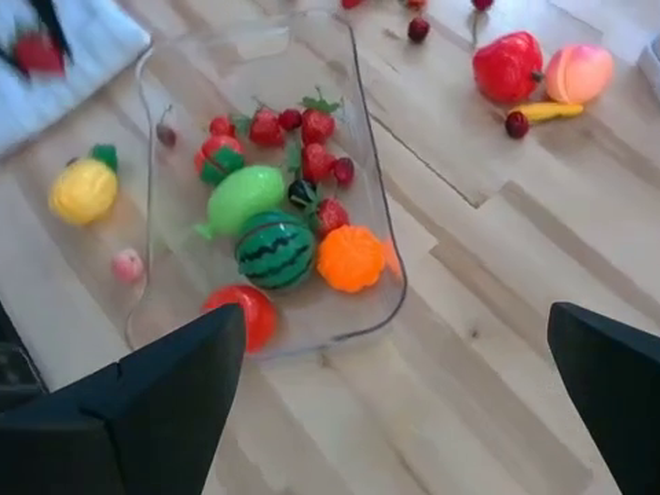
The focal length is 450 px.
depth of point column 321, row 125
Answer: 0.402 metres
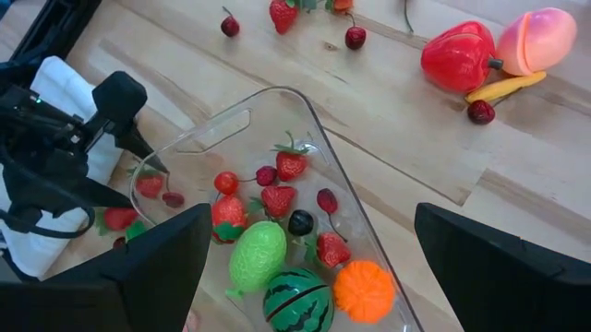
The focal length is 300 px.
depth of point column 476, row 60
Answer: 0.252 metres
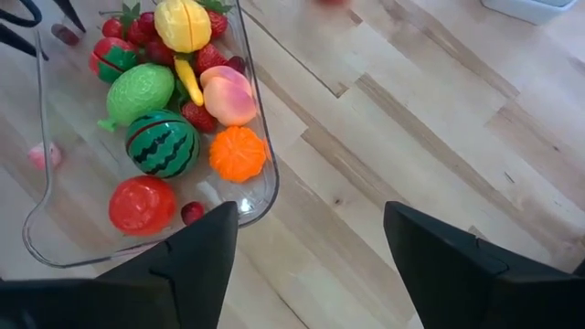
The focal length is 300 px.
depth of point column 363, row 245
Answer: 0.290 metres
